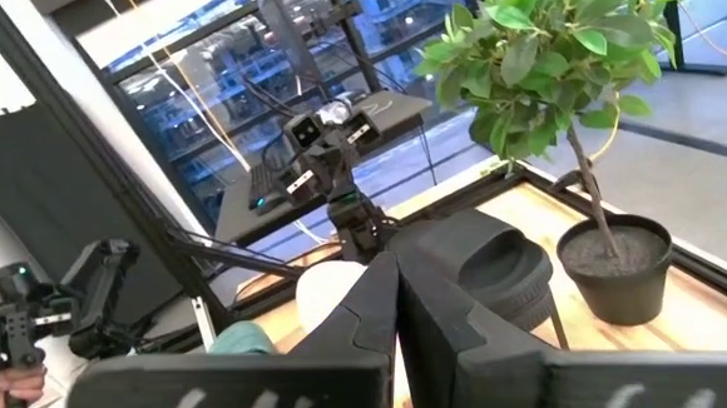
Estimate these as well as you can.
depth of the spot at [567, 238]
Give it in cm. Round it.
54 centimetres, roughly.
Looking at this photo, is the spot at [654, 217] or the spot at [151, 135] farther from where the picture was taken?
The spot at [151, 135] lies farther out.
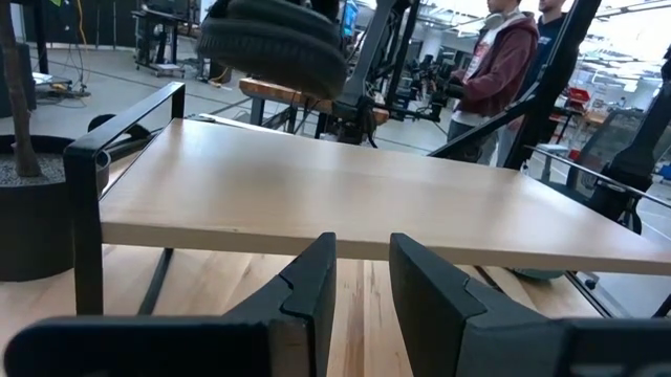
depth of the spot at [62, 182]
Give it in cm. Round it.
27 centimetres, roughly.
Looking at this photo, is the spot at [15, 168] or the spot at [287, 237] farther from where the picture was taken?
The spot at [15, 168] lies farther out.
